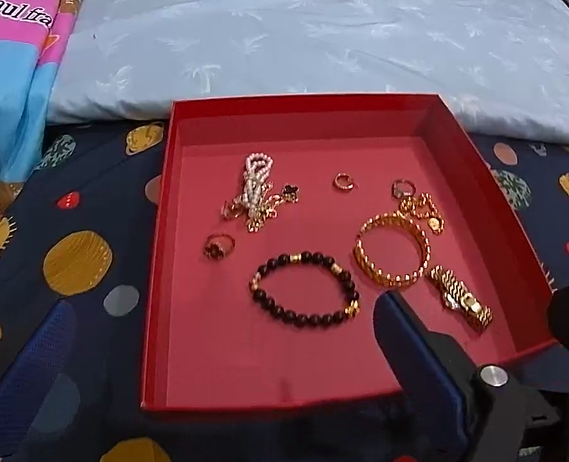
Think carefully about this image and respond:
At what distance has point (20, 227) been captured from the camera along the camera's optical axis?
27.4cm

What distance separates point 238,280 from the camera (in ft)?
0.86

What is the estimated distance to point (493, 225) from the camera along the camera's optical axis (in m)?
0.27

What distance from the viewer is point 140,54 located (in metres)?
0.37

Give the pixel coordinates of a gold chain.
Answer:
(422, 210)

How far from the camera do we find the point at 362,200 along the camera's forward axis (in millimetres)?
311

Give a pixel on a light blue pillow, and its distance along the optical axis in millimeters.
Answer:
(317, 24), 435 millimeters

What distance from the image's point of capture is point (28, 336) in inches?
3.23

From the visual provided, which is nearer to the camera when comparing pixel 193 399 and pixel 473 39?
pixel 193 399

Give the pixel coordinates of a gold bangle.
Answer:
[391,248]

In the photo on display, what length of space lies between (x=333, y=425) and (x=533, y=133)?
1.174 ft

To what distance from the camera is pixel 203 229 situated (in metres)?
0.28

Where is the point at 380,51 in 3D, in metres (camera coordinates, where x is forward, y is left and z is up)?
(0.404, -0.115, 0.197)

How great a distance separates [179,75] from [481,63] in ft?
1.18

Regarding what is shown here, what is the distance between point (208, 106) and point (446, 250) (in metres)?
0.22

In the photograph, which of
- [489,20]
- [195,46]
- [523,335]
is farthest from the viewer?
[489,20]

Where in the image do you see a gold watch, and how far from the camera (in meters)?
[460, 297], 0.253 meters

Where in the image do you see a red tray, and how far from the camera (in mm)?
(343, 117), 336 mm

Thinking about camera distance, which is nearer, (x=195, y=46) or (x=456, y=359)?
(x=456, y=359)

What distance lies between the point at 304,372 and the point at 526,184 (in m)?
0.28

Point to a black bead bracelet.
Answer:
(306, 290)

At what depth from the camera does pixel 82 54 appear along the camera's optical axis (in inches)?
14.49

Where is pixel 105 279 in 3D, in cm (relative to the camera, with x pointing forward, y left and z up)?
(25.4, 12.3, -3.6)
